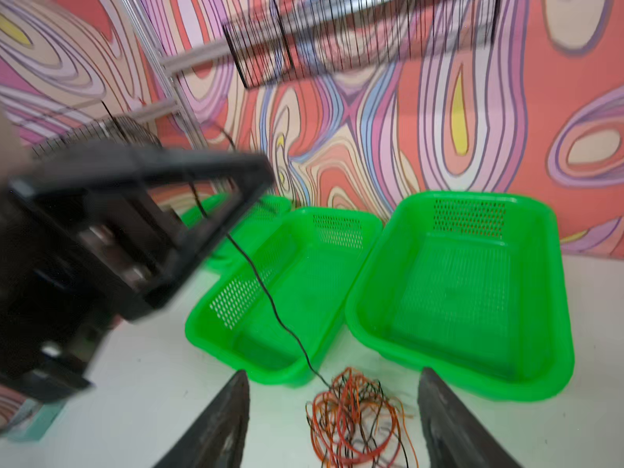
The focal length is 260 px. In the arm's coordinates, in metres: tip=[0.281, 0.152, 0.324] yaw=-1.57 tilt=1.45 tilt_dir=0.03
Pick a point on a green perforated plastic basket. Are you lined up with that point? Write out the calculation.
Green perforated plastic basket: at (457, 303)
Where the gripper would land if lowered straight down: below the picture
Offset right in the picture ~ 0.166 m
Offset up in the picture ~ 0.267 m
Picture right, in the arm's axes = (cos(yaw), sin(yaw)) = (cos(-1.57), sin(-1.57)) = (0.001, -1.000)
Picture up, in the arm's axes = (-sin(yaw), cos(yaw)) = (1.000, 0.001)
Move = offset right * picture right + offset up * picture up = 0.166 * (0.001, -1.000) + 0.267 * (1.000, 0.001) = (0.267, -0.166) m
New position = tip + move = (0.281, 0.152) + (0.267, -0.166) = (0.548, -0.014) m
Distance to move = sqrt(0.267**2 + (-0.166)**2) = 0.314 m
Lined up (within 0.02 m)? 0.314 >= 0.02, so no
